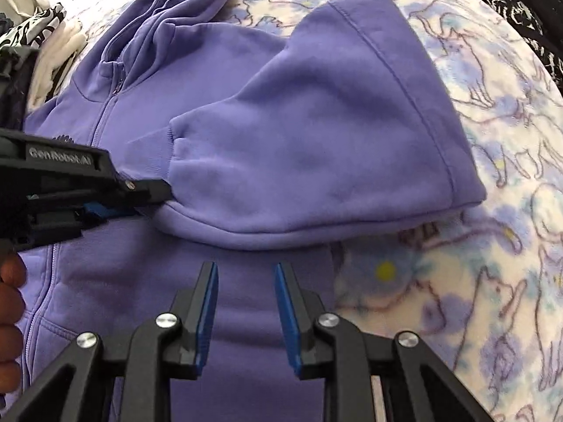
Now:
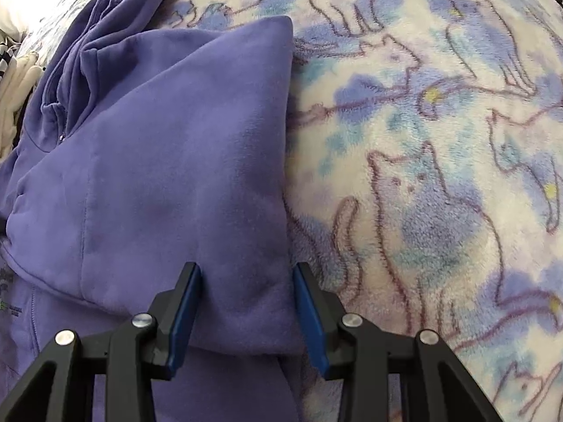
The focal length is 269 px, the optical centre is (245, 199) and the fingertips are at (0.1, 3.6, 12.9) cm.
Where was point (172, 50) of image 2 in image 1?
[241, 40]
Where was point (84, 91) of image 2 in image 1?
[150, 57]
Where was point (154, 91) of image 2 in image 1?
[224, 67]
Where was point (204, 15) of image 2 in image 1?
[259, 23]
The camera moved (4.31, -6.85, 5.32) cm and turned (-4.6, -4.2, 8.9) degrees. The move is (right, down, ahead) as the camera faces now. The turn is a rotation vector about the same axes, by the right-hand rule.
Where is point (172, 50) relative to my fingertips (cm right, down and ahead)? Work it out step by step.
In image 1: (241, 40)
Lens distortion: large, but it mostly cancels out here
Corrected for the turn = (241, 40) rotated by (4.6, 4.2, -8.9) degrees = (233, 11)
Disparity in x = 233 - 172 = 61 px
Pixels from centre = 233 - 245 = -12 px
Depth = (focal length * move right - pixels from centre * move ahead) / disparity = (269 * 4.31 - (-12) * 5.32) / 61 = (1159.39 - (-63.84)) / 61 = 1223.23 / 61 = 20.1 cm
Right of the camera ≈ -6.3 cm
Down from the camera ≈ -13.0 cm
Offset = (right, down, depth) - fingertips = (-6.3, -13.0, 20.1) - (0.1, 3.6, 12.9) = (-6.4, -16.6, 7.2) cm
Between the fingers? no
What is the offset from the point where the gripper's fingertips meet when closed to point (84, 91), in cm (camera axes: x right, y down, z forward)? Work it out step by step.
In image 1: (150, 57)
Lens distortion: too large to triangulate
Depth ≈ 22.5 cm
Right of the camera ≈ -16.6 cm
Down from the camera ≈ -11.1 cm
Offset = (right, down, depth) - fingertips = (-16.6, -11.1, 22.5) - (0.1, 3.6, 12.9) = (-16.7, -14.7, 9.6) cm
Between the fingers? no
